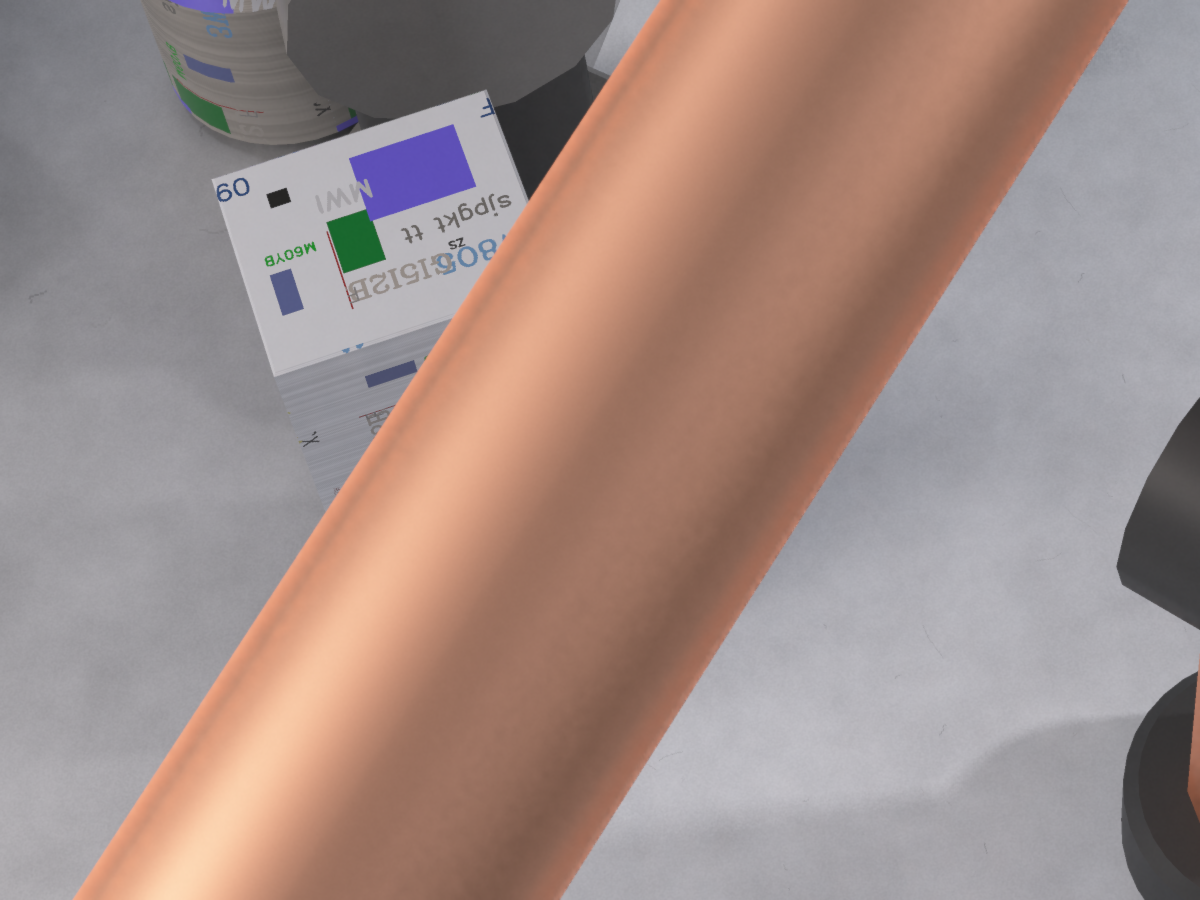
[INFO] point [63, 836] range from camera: 97.0cm
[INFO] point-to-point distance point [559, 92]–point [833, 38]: 56.7cm
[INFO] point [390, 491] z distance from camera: 38.3cm
